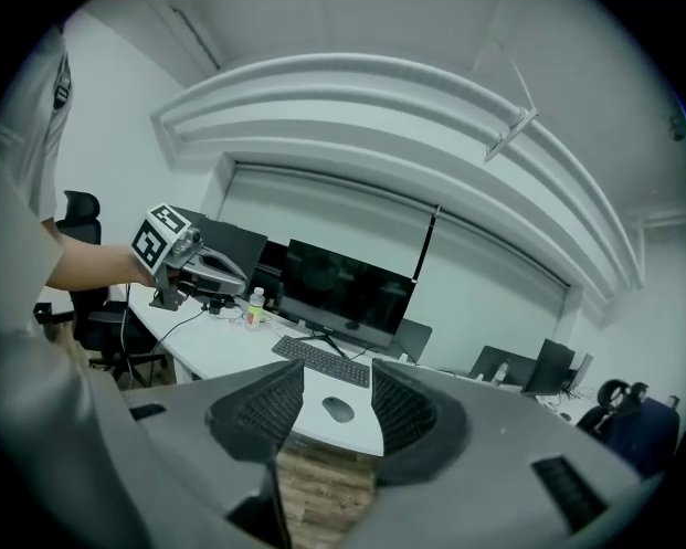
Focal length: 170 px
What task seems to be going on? Someone seems to be using hand-held grippers at a desk, perhaps to record a handling demonstration.
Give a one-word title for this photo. Workspace
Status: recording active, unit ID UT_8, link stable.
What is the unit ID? The unit ID is UT_8.
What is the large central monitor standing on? The monitor is standing on a white desk.
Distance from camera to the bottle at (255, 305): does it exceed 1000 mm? no
